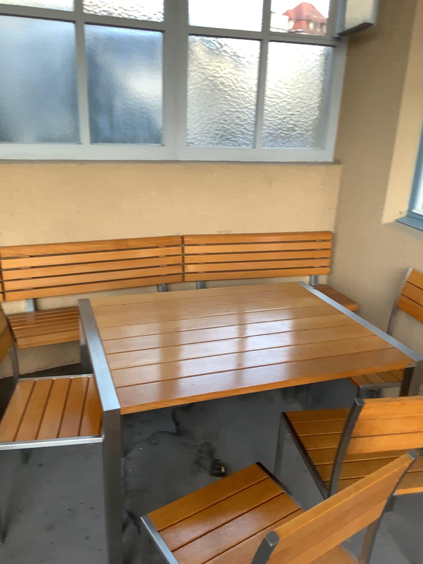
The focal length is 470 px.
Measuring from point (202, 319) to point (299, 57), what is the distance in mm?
2211

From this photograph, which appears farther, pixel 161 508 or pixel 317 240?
pixel 317 240

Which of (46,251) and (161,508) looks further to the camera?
(46,251)

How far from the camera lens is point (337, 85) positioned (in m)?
3.18

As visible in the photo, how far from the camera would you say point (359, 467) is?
5.20 ft

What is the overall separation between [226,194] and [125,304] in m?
1.25

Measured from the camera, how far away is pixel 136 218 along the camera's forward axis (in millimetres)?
2934

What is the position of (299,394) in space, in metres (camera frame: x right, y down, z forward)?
(0.52, 0.69, 2.73)

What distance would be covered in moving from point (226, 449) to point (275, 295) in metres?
0.80

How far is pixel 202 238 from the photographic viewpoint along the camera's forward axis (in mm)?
3066

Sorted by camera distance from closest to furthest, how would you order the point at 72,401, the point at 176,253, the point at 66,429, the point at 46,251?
the point at 66,429, the point at 72,401, the point at 46,251, the point at 176,253

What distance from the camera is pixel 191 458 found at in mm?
2246

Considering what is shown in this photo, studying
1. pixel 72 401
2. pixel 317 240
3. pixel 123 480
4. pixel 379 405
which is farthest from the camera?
pixel 317 240

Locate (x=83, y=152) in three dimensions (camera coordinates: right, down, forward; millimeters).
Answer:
(-737, -719, 2709)

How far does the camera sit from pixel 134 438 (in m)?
2.35

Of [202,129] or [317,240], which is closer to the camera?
[202,129]

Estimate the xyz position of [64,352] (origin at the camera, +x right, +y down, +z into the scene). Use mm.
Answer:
(-804, 420, 2555)

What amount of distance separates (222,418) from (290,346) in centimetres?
92

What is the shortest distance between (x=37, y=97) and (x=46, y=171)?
43cm

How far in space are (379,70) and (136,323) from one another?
6.66 feet

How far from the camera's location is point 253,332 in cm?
190

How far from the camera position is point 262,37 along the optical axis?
2922mm

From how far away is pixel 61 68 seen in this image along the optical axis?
8.68 feet
